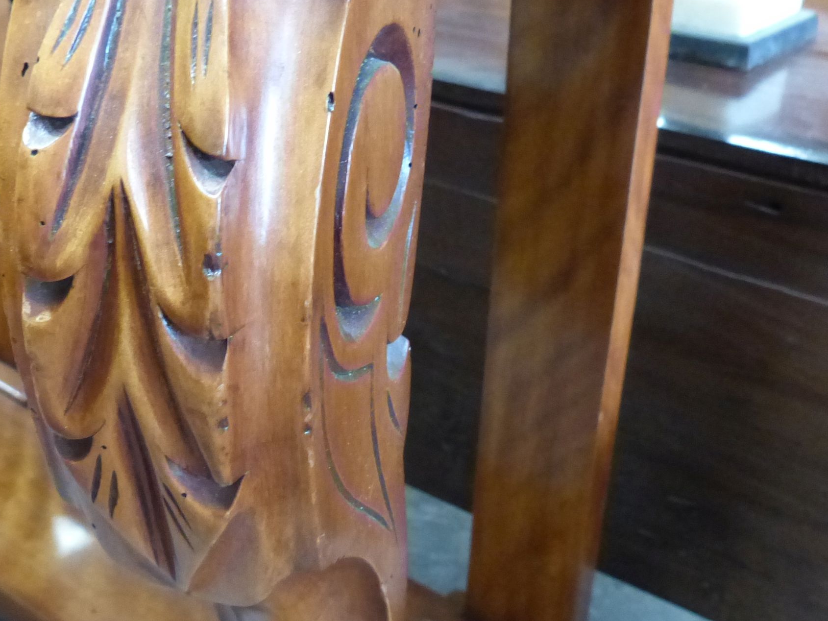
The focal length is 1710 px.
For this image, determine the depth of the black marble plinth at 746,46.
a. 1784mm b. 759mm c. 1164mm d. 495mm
a.
